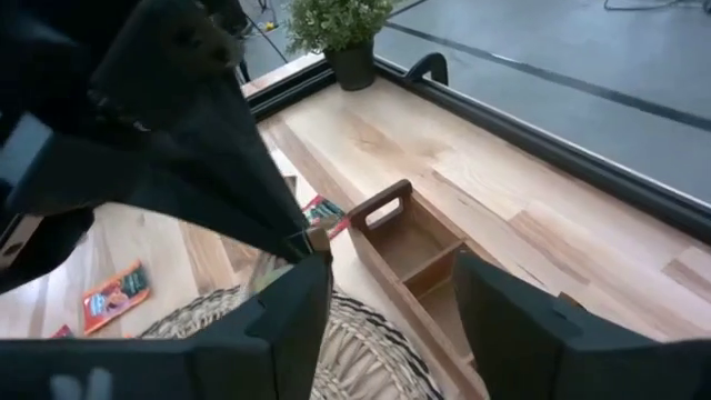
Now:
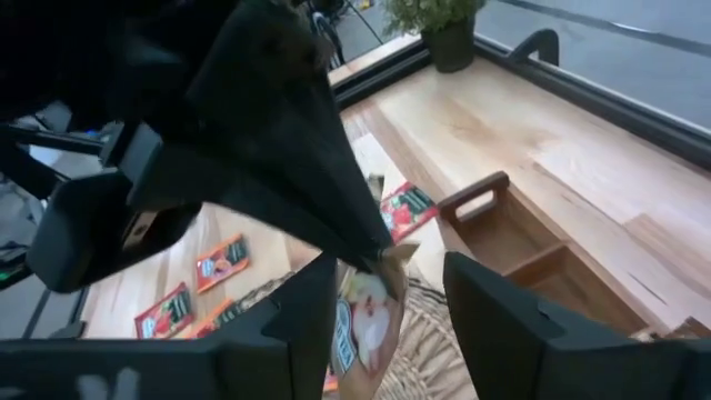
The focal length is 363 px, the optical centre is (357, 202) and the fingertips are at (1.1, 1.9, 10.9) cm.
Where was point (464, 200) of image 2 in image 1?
[373, 208]
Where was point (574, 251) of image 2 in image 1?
[471, 247]
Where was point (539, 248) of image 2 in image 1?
[441, 247]
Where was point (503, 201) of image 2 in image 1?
[408, 207]
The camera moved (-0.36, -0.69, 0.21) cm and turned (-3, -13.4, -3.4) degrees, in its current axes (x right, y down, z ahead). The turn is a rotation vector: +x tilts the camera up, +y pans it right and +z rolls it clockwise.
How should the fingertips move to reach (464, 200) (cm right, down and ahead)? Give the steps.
Match in image 1: (373, 208)
Lens distortion: small
With the camera's turn undone = (373, 208) rotated by (3, 13.4, 3.4) degrees = (461, 192)
Parallax in y = 192 - 200 = -8 px, too small to triangulate
Depth ≈ 32.2 cm
Right of the camera = (x - centre x) × depth / focal length = (464 - 357) × 32.2 / 363 = 9.5 cm
Down from the camera = (y - centre y) × depth / focal length = (200 - 202) × 32.2 / 363 = -0.2 cm
From the fingertips = (right, down, depth) - fingertips = (9.5, -0.2, 32.2) - (1.1, 1.9, 10.9) = (8.4, -2.1, 21.3) cm
If I closed now, would that point be between the fingertips? no
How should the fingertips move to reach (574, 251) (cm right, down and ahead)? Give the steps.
Match in image 1: (471, 247)
Lens distortion: small
With the camera's turn undone = (471, 247) rotated by (3, 13.4, 3.4) degrees = (570, 242)
Parallax in y = 242 - 251 = -9 px, too small to triangulate
Depth ≈ 26.6 cm
Right of the camera ≈ 16.1 cm
Down from the camera ≈ 3.7 cm
From the fingertips = (right, down, depth) - fingertips = (16.1, 3.7, 26.6) - (1.1, 1.9, 10.9) = (15.0, 1.8, 15.7) cm
If I closed now, would that point be between the fingertips? no
